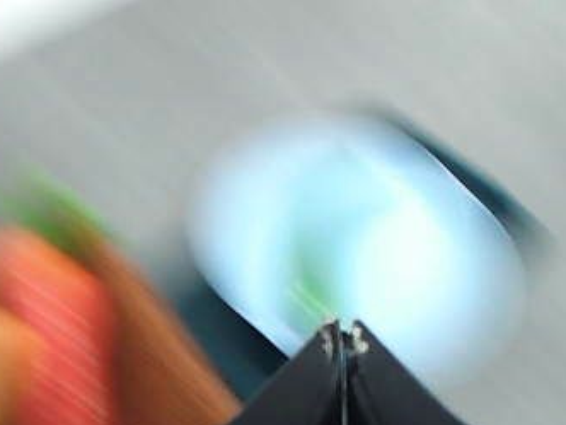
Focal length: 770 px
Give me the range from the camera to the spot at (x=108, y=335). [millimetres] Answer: 515 mm, roughly.
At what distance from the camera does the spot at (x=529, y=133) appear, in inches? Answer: I'd estimate 25.4 in.
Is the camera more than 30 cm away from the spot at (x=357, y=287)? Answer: yes
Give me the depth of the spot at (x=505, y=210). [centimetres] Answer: The camera is 59.1 cm from the spot at (x=505, y=210).
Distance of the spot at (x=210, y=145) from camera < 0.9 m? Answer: yes
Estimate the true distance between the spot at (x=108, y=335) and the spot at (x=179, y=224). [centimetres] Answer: Roughly 11.2 cm in a straight line.
